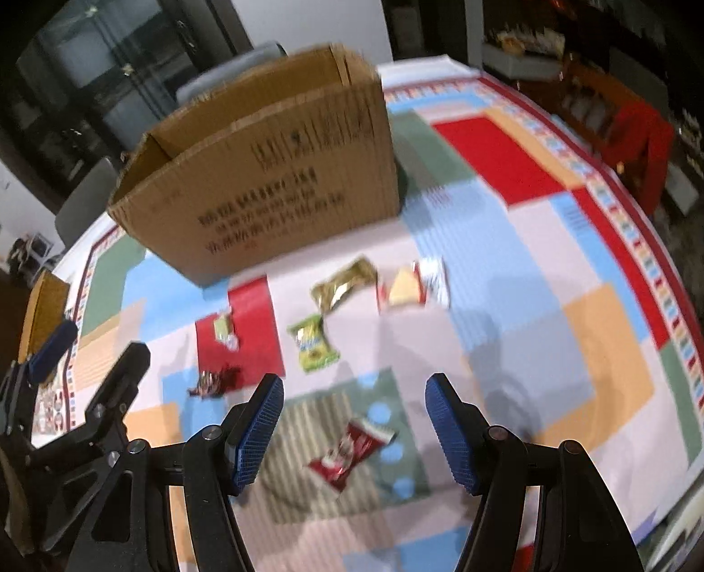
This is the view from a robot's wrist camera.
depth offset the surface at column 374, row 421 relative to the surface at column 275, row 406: 8.9 centimetres.
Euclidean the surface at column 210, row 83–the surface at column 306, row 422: 91.2 centimetres.
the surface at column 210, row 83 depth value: 59.3 centimetres.
